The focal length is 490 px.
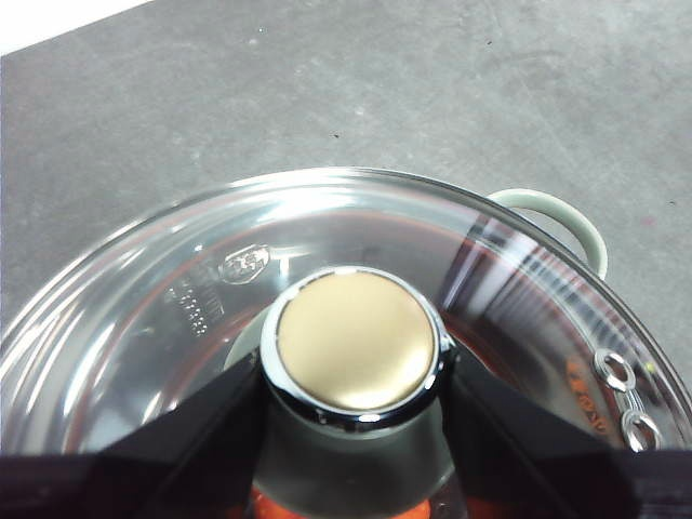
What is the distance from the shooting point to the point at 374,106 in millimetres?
481

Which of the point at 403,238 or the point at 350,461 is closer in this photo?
the point at 350,461

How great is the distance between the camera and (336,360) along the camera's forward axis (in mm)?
110

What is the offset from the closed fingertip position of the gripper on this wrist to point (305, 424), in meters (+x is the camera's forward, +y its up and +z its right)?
(-0.021, -0.010, -0.011)

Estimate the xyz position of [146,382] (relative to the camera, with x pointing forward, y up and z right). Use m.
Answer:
(0.189, -0.047, -0.079)

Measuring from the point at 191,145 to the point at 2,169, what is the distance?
156mm

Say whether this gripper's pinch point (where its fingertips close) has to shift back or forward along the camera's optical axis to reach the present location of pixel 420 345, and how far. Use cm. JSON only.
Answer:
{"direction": "back", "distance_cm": 2.0}

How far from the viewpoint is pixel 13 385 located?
173 millimetres

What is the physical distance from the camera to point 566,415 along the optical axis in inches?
7.03

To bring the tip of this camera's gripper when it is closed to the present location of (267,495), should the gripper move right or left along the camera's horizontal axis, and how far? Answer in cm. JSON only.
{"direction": "left", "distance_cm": 2.1}

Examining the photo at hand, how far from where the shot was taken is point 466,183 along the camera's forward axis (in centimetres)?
43.1

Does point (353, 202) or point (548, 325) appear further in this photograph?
point (353, 202)

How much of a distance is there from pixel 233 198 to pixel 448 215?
0.093m

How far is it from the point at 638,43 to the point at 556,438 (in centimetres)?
62.0

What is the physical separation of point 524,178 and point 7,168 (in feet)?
1.466

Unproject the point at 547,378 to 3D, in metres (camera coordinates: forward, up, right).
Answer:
(0.185, -0.045, 0.073)

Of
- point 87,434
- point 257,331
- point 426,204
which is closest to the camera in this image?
point 257,331

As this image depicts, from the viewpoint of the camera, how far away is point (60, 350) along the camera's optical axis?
18.0 centimetres

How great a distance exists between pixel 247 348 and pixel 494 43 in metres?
0.522

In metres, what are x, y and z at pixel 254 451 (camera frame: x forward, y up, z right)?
(0.111, -0.043, -0.022)

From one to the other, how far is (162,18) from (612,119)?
488 mm

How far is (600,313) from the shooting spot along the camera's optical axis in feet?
0.625

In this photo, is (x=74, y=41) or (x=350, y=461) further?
(x=74, y=41)

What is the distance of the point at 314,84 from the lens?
49.5cm

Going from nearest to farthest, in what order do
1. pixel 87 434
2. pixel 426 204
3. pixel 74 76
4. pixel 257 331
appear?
1. pixel 257 331
2. pixel 87 434
3. pixel 426 204
4. pixel 74 76

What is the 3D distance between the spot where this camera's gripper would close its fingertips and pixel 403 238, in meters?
0.087

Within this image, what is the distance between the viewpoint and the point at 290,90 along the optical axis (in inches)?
19.17
